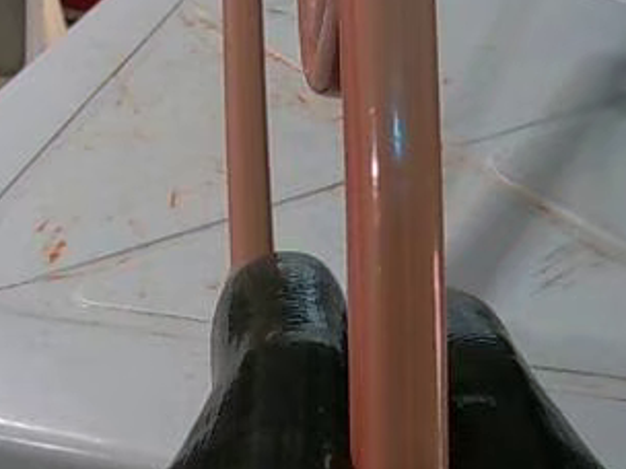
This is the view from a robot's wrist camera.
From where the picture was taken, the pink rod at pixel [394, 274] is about 6.2 cm away.
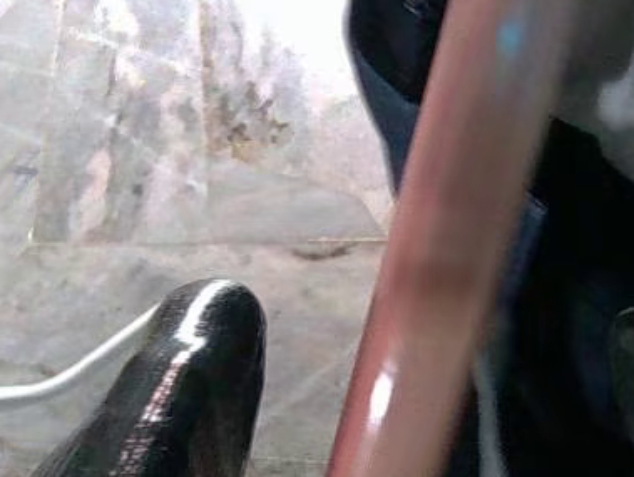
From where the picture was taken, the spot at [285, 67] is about 122.0 cm away.
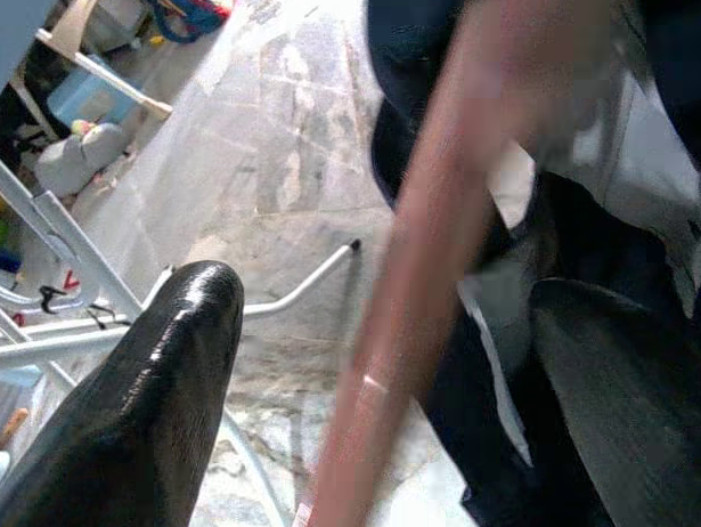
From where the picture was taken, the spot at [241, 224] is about 120.2 cm away.
